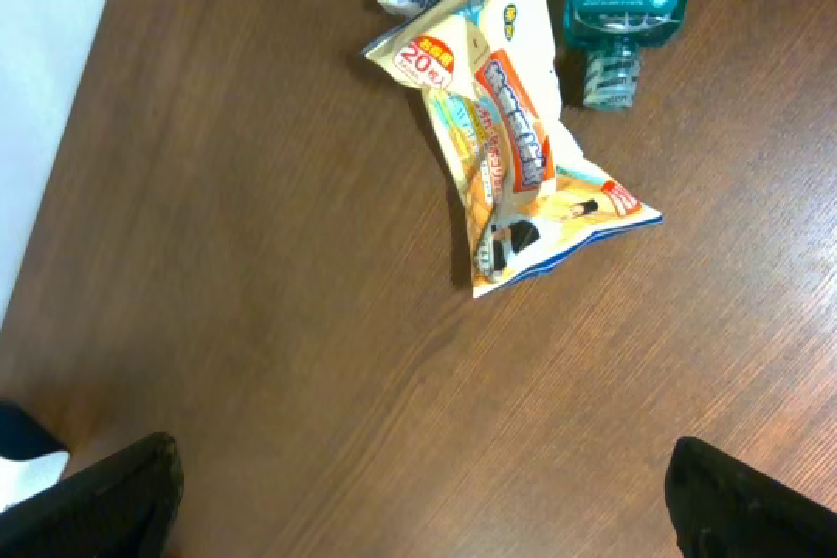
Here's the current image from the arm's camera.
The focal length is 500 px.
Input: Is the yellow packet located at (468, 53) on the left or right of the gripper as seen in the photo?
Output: right
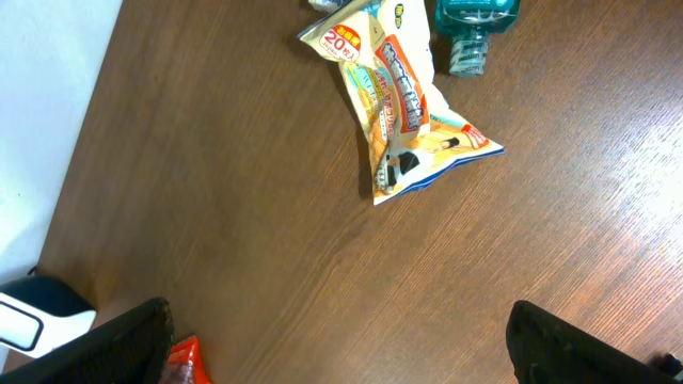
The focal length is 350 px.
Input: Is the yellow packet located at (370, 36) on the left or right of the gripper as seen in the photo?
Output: right
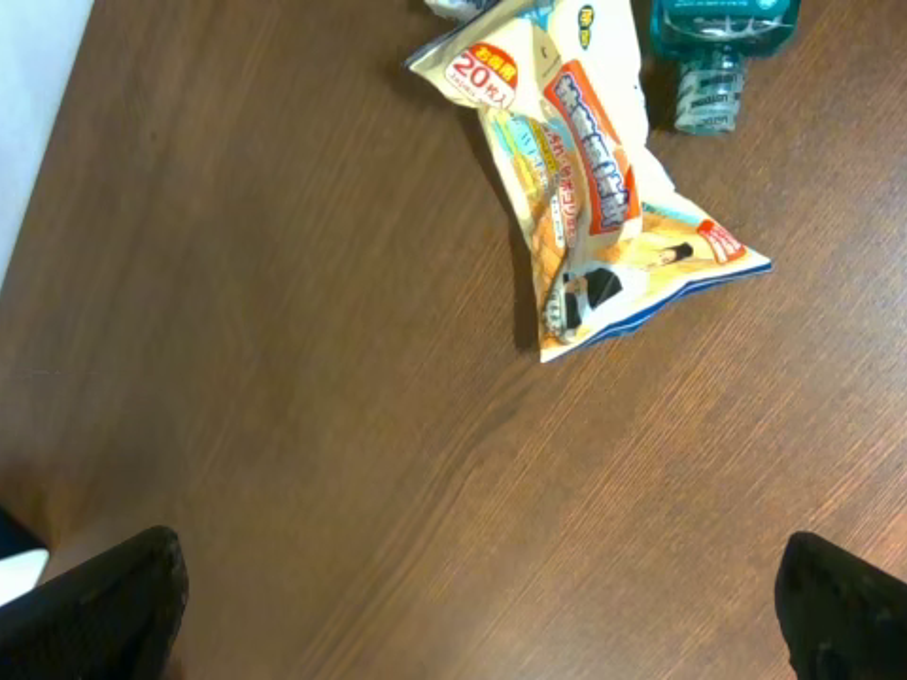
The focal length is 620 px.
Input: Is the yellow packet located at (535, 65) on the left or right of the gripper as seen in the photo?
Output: right
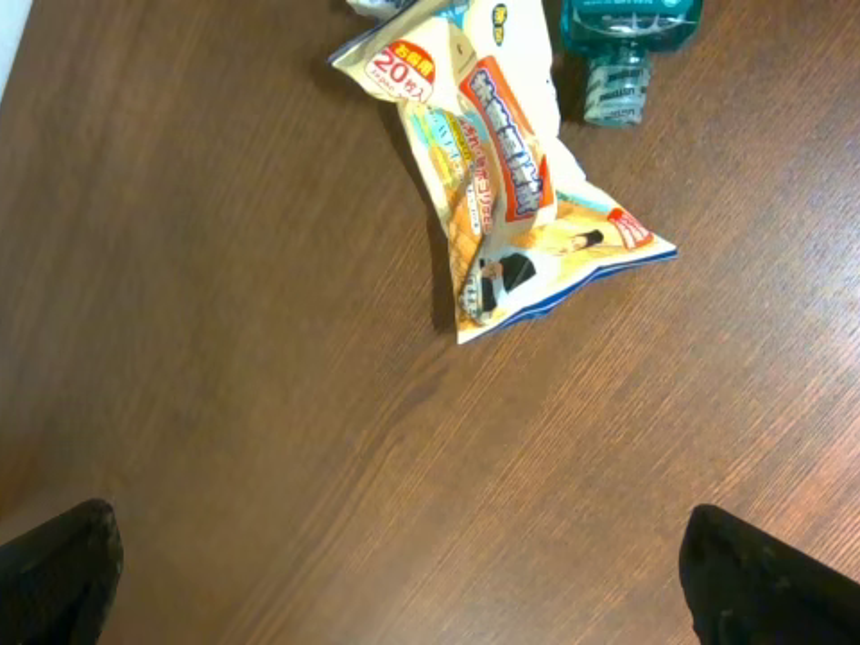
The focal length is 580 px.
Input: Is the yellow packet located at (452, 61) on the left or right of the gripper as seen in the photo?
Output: right
